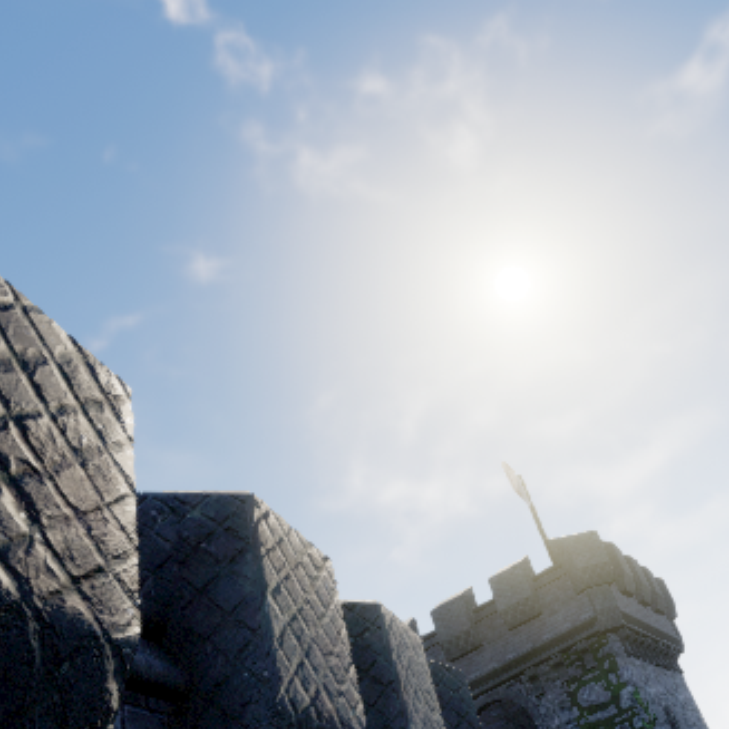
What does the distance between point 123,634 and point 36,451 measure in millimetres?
711

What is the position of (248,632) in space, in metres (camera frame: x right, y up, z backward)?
(-0.54, -1.36, -4.07)

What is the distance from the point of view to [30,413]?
108 inches

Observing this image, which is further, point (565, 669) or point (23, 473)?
point (565, 669)

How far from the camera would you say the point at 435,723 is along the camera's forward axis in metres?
6.76

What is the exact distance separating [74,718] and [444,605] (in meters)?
25.8

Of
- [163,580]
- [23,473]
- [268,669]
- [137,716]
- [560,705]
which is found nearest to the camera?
[23,473]

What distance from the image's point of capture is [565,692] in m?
24.2

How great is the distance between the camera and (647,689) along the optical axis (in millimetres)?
24176

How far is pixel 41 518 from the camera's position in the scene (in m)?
2.61

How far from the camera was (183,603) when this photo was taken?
429cm

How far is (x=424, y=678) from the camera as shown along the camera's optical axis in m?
7.02

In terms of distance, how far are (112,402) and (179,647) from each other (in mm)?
1558

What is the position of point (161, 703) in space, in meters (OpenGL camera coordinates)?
(-0.91, -1.61, -3.90)

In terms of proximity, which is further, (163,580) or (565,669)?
(565,669)

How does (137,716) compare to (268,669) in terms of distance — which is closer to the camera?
(137,716)

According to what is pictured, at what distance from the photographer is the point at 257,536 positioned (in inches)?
173

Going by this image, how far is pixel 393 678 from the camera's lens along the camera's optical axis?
614 cm

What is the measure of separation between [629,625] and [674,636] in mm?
7456

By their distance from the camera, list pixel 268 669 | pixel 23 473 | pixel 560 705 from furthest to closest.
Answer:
pixel 560 705, pixel 268 669, pixel 23 473

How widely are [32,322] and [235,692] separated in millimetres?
2121

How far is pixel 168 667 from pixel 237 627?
362 mm

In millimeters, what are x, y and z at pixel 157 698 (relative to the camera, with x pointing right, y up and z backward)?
(-927, -1574, -3874)
